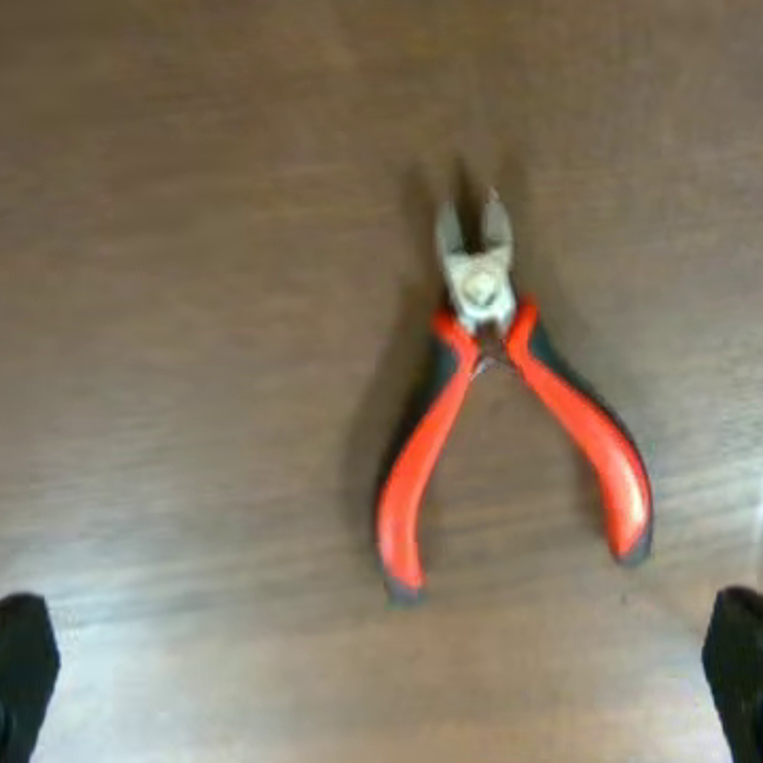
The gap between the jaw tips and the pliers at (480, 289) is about 9 cm.
